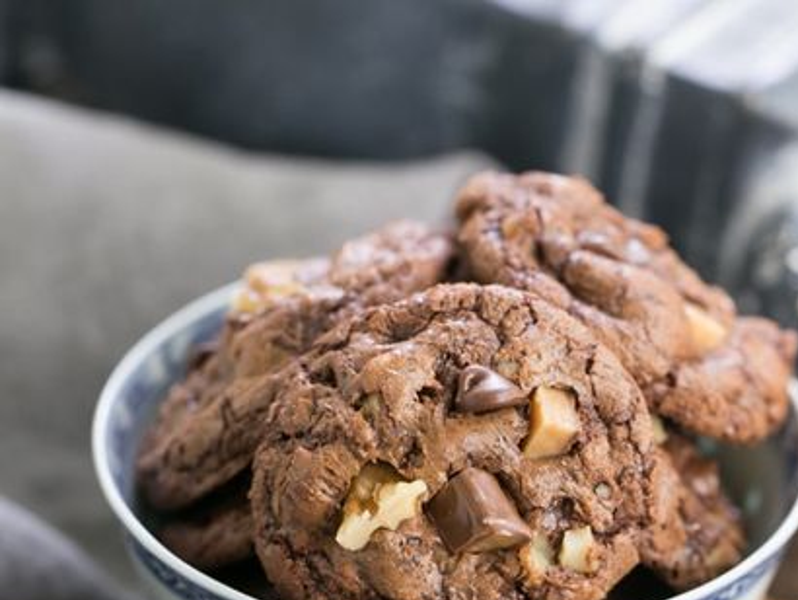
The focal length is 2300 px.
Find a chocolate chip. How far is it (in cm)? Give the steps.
Pixel: (475, 515)
Endpoints: (436, 493), (528, 540)
Span in pixels = √((528 - 436)² + (540 - 493)²) = 103 px
True span ≈ 1.6 cm
Distance from the camera = focal length · true span / span in pixels = 2300 · 1.6 / 103 = 35.7 cm
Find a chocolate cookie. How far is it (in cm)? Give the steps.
Pixel: (454, 468)
Endpoints: (252, 499), (652, 437)
Span in pixels = √((652 - 252)² + (499 - 437)²) = 405 px
True span ≈ 6.5 cm
Distance from the camera = focal length · true span / span in pixels = 2300 · 6.5 / 405 = 36.9 cm
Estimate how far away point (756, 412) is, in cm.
39.2
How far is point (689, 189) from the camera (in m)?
0.518
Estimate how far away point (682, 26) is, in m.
0.532
